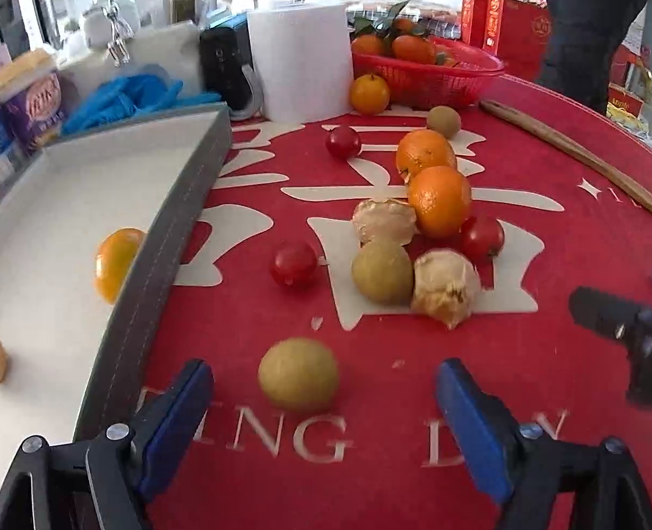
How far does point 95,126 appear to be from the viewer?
0.754ft

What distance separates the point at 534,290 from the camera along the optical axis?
14.3 cm

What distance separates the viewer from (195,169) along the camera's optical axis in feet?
0.56

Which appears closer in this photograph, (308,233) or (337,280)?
(337,280)

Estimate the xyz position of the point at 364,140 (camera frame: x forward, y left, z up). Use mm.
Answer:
(235, -28, 92)

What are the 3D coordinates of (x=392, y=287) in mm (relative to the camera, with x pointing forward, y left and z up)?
(128, -26, -9)

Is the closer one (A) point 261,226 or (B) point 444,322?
(B) point 444,322

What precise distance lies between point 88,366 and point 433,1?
2.02 meters

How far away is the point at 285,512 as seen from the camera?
0.290 feet

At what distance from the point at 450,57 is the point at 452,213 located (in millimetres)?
254

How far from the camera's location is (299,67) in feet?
0.73

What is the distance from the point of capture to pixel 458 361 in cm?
10.6

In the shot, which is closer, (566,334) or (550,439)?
(550,439)

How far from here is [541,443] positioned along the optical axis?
0.200ft

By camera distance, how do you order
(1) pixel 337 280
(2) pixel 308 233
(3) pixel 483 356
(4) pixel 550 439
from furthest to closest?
(2) pixel 308 233 → (1) pixel 337 280 → (3) pixel 483 356 → (4) pixel 550 439

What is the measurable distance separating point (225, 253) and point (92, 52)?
0.914 feet

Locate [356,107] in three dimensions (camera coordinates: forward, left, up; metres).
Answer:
(0.256, -0.026, 0.132)

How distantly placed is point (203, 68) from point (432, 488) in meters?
0.33

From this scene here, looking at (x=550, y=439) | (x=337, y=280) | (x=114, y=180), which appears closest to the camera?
(x=550, y=439)

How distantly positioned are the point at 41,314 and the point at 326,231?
17.3cm

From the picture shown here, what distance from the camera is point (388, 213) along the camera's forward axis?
0.15m

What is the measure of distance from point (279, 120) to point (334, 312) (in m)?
0.19

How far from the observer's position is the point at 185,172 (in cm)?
15.8
